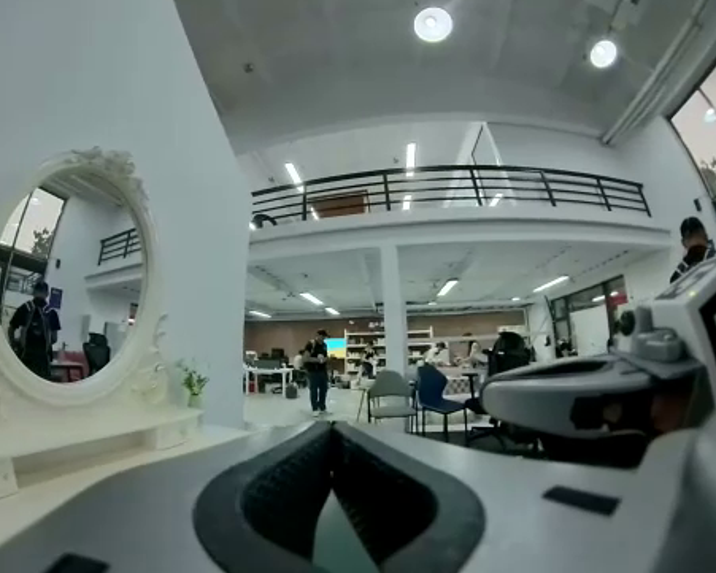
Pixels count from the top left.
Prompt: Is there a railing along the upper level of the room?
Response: Yes, there is.

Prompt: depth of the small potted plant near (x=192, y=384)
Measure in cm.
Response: about 68 centimetres

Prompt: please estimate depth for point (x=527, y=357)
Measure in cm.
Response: about 164 centimetres

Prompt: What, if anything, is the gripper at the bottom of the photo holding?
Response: The gripper does not appear to be holding anything.

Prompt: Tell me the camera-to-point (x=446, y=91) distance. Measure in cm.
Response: about 350 centimetres

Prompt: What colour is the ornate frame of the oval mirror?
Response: The frame of the mirror is cream white.

